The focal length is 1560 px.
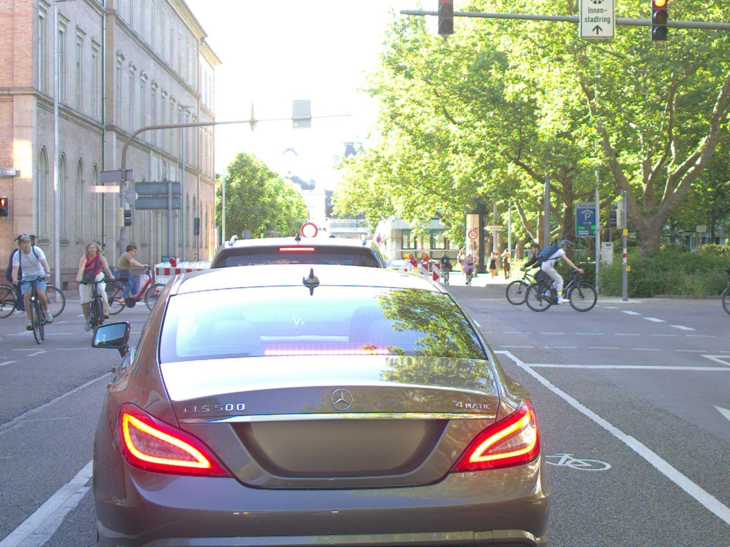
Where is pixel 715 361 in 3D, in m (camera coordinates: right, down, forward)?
(5.03, 1.25, 22.41)

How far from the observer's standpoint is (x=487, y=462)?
5839 mm

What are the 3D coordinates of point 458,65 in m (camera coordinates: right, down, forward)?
(4.23, -9.35, 70.61)

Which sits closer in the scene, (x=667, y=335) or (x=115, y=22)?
(x=667, y=335)

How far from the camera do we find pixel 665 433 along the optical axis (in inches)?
519

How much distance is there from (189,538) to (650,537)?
3.48 meters

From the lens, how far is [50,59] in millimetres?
44709

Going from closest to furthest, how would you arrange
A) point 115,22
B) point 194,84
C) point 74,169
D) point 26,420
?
point 26,420 < point 74,169 < point 115,22 < point 194,84

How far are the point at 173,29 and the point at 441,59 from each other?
12065 millimetres

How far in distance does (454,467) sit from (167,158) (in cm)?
6349

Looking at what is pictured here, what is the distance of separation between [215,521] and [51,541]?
9.50 ft

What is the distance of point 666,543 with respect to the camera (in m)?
8.21

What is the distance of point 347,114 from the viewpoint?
47.8 m

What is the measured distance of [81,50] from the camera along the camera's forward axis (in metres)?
50.0

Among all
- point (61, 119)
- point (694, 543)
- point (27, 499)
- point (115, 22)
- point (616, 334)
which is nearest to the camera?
point (694, 543)

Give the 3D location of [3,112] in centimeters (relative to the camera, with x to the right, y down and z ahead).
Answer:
(-1025, -453, 4435)

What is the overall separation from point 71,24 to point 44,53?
1.21 meters

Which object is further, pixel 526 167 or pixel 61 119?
pixel 526 167

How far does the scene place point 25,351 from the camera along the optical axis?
78.9 feet

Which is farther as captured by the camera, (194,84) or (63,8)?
(194,84)

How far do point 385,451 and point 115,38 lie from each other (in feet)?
171

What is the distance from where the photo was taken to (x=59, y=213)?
46909 millimetres

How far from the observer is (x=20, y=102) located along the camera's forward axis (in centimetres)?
4437
